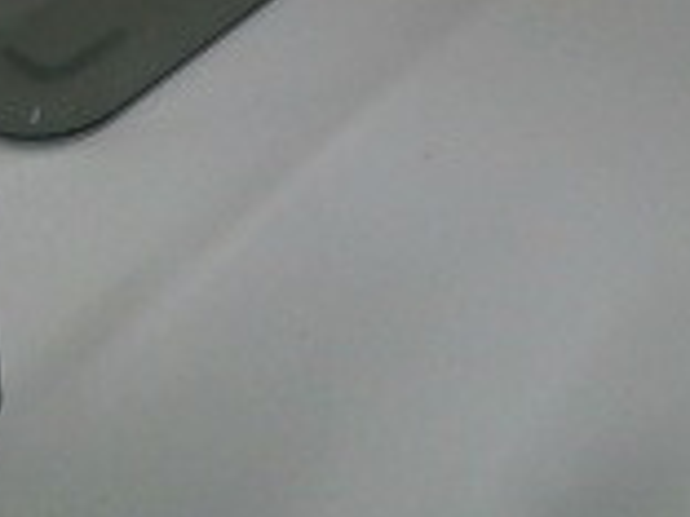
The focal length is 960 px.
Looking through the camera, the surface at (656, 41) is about 232 millimetres away.
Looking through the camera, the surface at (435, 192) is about 202 millimetres away.
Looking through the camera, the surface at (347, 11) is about 236 millimetres away.
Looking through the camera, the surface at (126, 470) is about 164 millimetres away.
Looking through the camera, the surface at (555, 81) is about 222 millimetres away.
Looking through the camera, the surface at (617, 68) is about 225 millimetres away.
